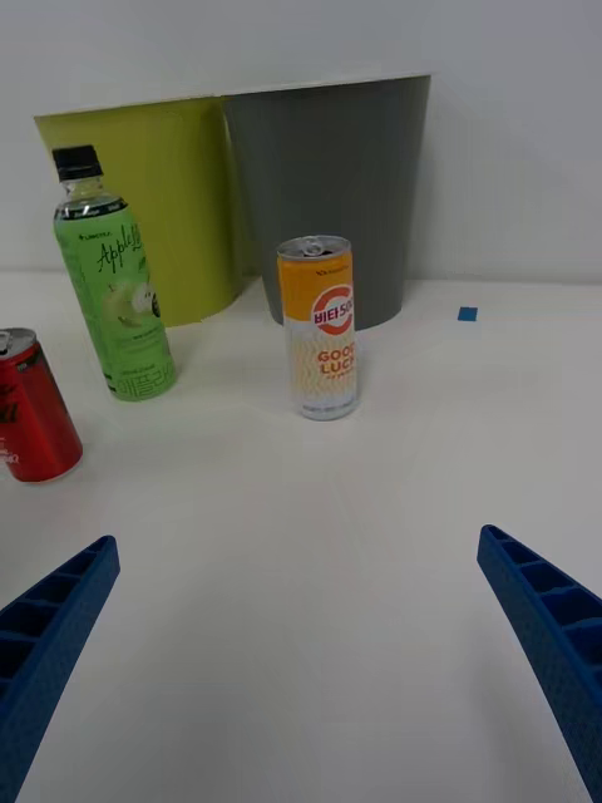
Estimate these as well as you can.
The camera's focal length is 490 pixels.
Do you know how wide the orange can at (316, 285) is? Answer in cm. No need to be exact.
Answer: Something like 5 cm.
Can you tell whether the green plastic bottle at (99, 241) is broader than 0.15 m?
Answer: No
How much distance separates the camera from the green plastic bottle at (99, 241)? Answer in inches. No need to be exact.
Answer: About 15 in.
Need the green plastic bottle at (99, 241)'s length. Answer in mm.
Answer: It's about 205 mm long.
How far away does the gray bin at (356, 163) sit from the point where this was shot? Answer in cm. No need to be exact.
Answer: Estimated at 43 cm.
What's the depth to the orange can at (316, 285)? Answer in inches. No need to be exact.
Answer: Close to 13 in.
